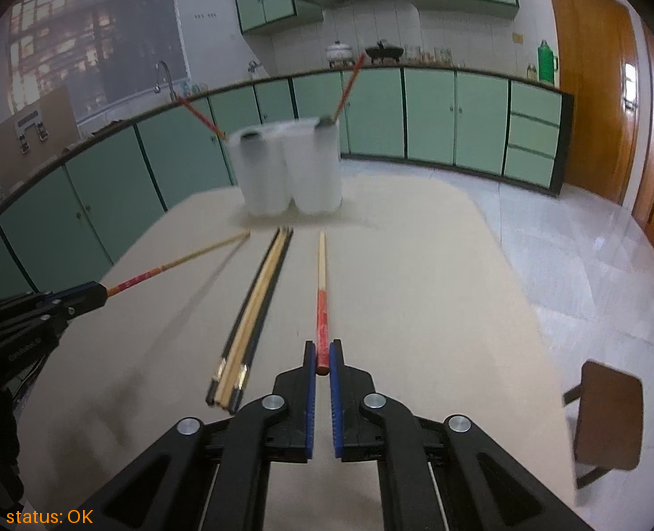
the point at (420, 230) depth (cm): 32.3
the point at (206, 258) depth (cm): 33.4
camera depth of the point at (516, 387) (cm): 15.4
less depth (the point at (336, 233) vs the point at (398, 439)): point at (398, 439)
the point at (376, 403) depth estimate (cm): 7.1
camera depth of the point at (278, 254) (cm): 31.2
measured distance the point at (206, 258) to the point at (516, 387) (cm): 36.5
